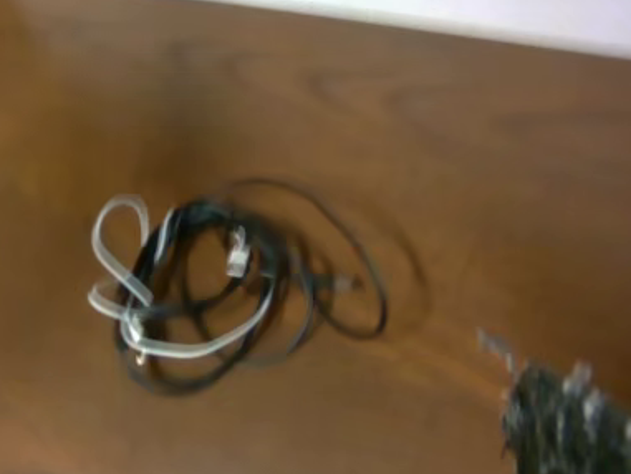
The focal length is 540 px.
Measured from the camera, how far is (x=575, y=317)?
398 millimetres

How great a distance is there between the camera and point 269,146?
1.734ft

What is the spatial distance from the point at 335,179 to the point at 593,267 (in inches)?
8.17

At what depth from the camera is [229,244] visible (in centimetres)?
47.3

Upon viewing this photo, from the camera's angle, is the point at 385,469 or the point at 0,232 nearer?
the point at 385,469

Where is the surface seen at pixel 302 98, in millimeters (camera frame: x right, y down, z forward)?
(-15, -143, 556)

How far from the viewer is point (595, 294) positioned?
40.4cm

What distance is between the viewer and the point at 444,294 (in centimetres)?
42.0

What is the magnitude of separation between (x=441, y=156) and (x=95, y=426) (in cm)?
36.5

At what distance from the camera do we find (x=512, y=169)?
0.47m

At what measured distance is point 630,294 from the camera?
1.316 feet

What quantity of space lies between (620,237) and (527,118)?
130 mm

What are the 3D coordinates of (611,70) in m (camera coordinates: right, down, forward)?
(0.254, -0.145, 0.508)

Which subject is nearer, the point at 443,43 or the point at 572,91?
the point at 572,91

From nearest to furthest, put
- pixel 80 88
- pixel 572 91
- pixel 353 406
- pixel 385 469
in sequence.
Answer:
pixel 385 469 → pixel 353 406 → pixel 572 91 → pixel 80 88

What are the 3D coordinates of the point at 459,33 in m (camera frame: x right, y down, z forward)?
(0.143, -0.205, 0.567)

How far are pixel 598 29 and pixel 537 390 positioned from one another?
19.90 inches

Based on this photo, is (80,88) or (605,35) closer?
(605,35)

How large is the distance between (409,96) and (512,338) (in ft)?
0.82

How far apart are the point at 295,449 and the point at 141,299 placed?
6.59 inches

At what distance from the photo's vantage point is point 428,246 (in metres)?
0.44

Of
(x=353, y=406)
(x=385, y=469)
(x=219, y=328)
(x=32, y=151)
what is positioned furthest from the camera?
(x=32, y=151)

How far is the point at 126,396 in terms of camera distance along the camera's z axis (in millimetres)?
413
